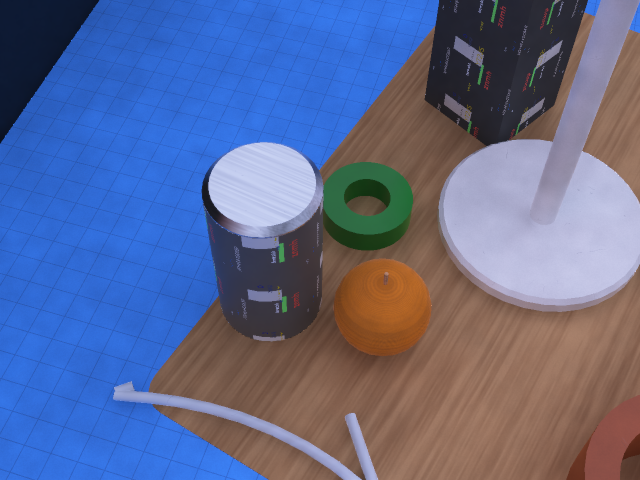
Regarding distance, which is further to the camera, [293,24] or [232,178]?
[293,24]

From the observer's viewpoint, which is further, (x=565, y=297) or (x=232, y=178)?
(x=565, y=297)

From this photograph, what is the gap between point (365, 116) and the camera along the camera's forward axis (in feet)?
2.16

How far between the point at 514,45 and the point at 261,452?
302 mm

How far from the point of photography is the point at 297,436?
506mm

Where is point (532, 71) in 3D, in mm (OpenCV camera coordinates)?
(146, -116, 594)

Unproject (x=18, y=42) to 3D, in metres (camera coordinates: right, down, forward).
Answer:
(-0.221, -0.145, 0.634)

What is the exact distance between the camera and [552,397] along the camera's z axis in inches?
20.75

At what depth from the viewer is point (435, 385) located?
531mm

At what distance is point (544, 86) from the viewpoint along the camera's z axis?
62.7 cm

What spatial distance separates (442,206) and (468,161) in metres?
0.04

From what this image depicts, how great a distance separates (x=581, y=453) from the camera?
47.6cm

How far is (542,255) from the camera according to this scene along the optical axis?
570 millimetres

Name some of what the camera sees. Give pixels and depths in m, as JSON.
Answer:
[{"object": "can", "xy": [266, 238], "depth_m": 0.451}]

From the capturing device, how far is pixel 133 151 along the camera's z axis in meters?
0.64

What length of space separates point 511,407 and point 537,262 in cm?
10.1

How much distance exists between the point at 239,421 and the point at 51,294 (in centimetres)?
15.8

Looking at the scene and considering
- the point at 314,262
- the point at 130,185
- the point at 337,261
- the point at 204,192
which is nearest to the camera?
the point at 204,192
